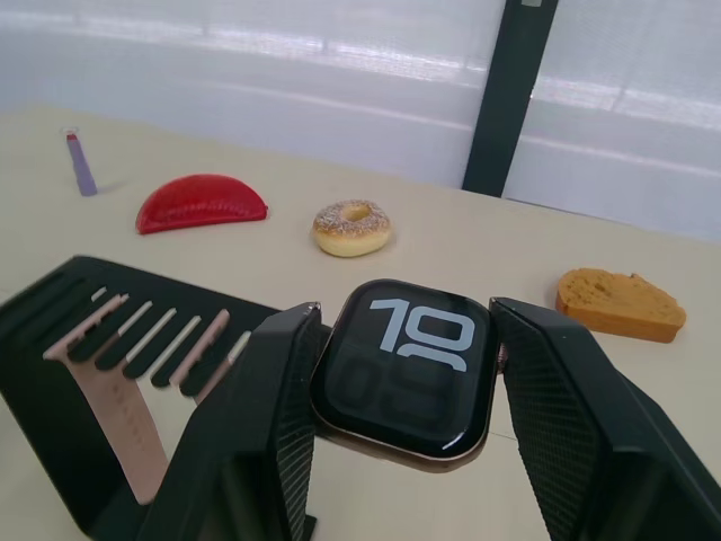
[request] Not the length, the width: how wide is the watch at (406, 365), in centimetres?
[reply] About 3.5 cm.
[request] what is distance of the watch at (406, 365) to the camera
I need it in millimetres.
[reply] About 90 mm.
